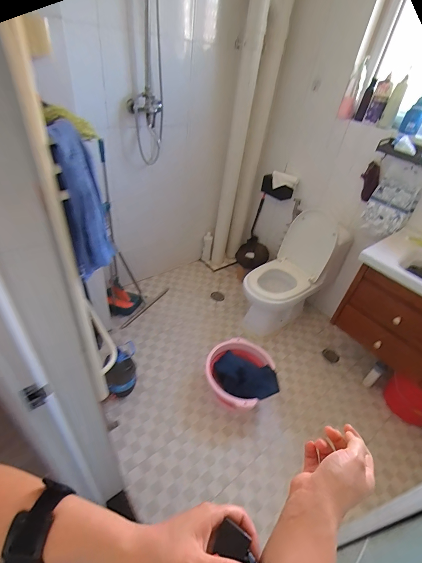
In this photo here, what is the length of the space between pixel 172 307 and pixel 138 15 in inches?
61.39

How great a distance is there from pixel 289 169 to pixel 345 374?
1358 mm

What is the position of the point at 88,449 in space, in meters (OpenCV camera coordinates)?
(-0.322, 0.442, 0.745)

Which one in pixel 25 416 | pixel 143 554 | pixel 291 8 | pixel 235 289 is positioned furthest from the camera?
pixel 235 289

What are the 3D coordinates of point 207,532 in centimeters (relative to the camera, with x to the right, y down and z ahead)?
(-0.3, 24.8, 28.0)

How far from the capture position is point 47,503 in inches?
11.03

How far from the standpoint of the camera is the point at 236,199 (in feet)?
6.908

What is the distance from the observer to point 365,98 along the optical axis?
1.443 metres

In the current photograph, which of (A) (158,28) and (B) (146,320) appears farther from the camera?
(B) (146,320)

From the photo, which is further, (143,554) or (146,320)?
(146,320)

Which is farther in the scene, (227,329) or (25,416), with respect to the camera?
(227,329)

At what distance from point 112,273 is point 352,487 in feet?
5.847

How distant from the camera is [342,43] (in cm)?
144.2

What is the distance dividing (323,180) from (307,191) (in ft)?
0.458

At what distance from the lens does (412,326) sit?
49.42 inches

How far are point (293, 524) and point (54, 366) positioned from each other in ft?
1.809

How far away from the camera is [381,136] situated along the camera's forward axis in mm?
1443

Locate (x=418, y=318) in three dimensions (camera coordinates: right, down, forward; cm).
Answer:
(90.3, 16.1, 123.0)

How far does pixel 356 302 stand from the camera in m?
1.422

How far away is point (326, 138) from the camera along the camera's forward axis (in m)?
1.642

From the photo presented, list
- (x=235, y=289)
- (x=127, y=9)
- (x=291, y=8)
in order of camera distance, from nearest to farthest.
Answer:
(x=127, y=9), (x=291, y=8), (x=235, y=289)

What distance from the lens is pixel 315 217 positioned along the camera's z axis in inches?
65.06

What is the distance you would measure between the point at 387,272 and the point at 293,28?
135.4 centimetres
